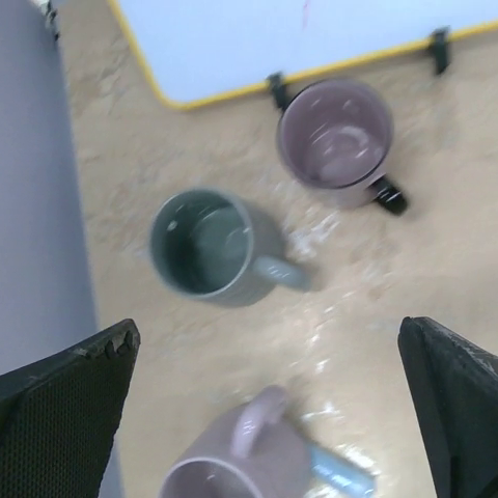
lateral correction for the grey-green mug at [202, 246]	Left: 87 mm.
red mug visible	No.
